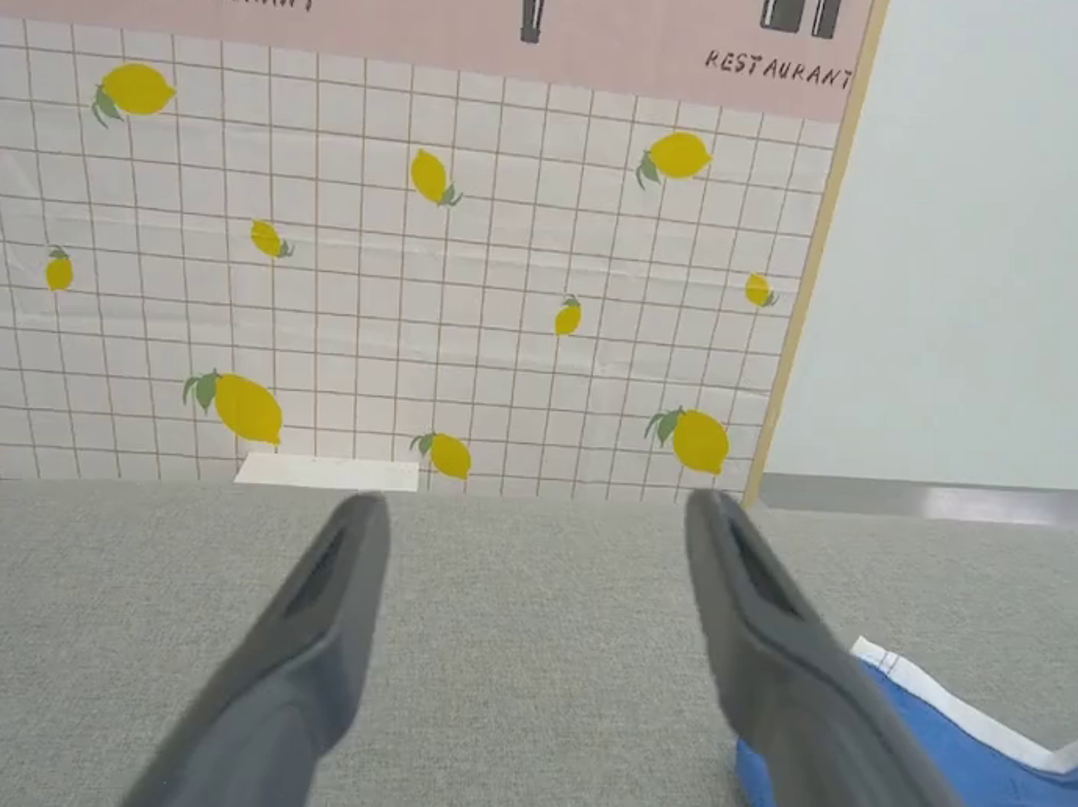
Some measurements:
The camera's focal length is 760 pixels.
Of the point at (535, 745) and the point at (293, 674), the point at (535, 745) is lower.
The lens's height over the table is 8.8 inches.
